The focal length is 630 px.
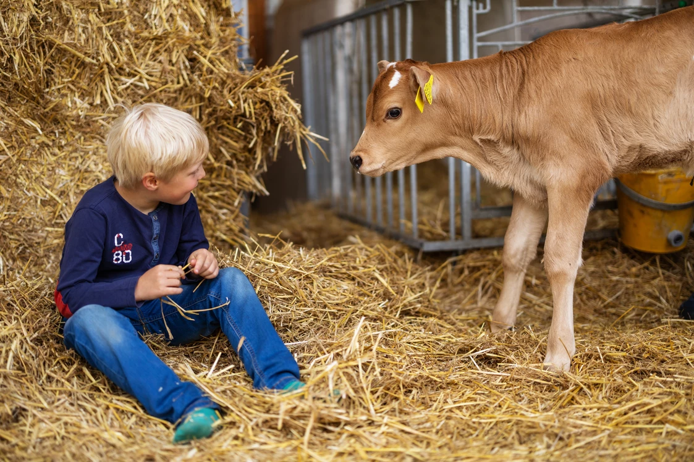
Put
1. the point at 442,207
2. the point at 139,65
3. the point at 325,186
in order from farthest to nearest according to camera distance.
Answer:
the point at 325,186 → the point at 442,207 → the point at 139,65

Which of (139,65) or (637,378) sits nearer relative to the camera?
(637,378)

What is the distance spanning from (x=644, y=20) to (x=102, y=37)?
3.23m

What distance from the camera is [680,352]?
10.4 feet

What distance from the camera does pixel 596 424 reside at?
249 cm

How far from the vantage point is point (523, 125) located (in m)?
3.44

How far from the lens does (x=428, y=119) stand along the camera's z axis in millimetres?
3676

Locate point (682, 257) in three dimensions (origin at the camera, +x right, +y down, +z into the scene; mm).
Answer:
(2469, 193, 4645)

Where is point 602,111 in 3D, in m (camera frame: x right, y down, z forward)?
(1.36, -0.64, 3.37)

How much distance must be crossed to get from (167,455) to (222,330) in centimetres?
82

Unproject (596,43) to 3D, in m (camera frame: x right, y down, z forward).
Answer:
(1.35, -1.01, 3.41)

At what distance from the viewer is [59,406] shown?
2.52 m

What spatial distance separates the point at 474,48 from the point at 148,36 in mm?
2320

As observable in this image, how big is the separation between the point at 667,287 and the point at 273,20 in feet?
23.1

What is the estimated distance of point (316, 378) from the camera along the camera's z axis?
2578 millimetres

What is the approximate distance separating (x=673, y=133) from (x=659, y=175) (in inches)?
35.6

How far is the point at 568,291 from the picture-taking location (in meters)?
3.37

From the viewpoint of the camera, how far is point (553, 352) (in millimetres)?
3236

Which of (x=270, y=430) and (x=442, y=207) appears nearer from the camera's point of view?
(x=270, y=430)

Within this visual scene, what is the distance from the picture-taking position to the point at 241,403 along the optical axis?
8.29ft

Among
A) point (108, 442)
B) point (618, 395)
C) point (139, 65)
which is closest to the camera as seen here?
point (108, 442)

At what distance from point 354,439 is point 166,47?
2.94 metres

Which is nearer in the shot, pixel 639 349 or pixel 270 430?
pixel 270 430
